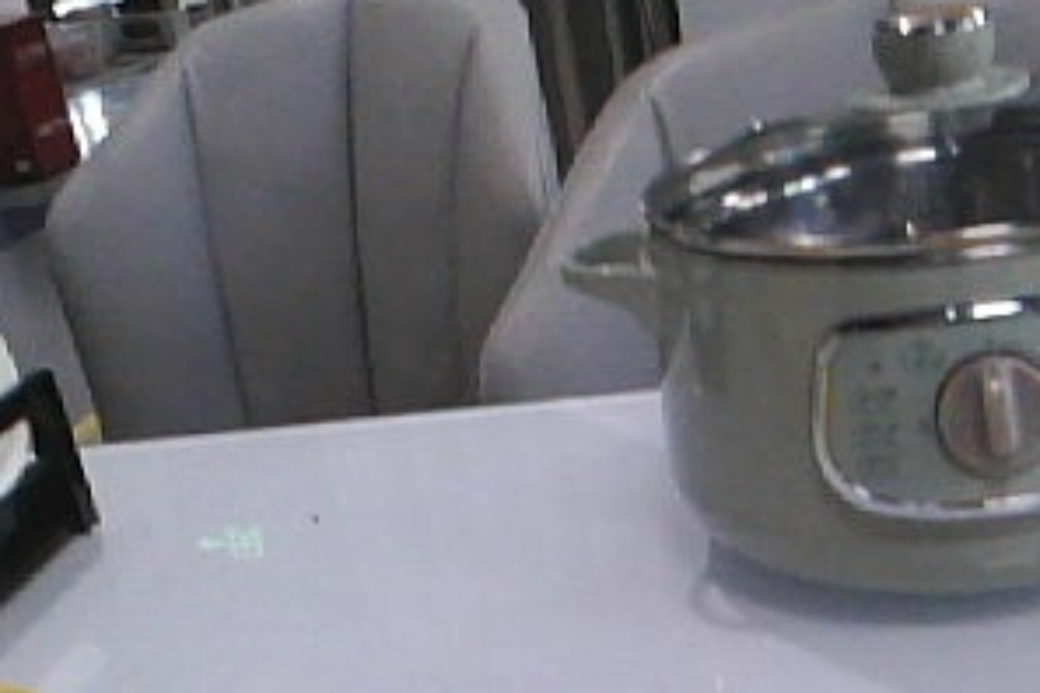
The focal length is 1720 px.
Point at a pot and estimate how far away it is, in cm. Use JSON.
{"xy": [971, 344], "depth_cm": 57.1}
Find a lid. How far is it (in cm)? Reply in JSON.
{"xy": [824, 201], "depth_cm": 66.3}
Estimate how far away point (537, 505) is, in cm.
78.6
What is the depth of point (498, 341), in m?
0.987
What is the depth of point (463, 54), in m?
1.483
